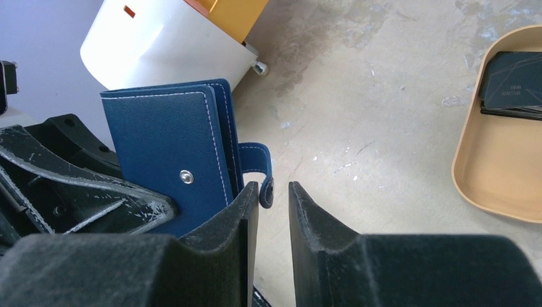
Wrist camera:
What's the straight-line gap from fingertip to the strap located at (254, 150) in millimetres? Just the number. 32
What's the straight-line gap from fingertip to the card holder located at (183, 157) in millimetres? Just the number. 55
What's the straight-line gap from fingertip to the tan oval tray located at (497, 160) in millimetres? Just the number. 277
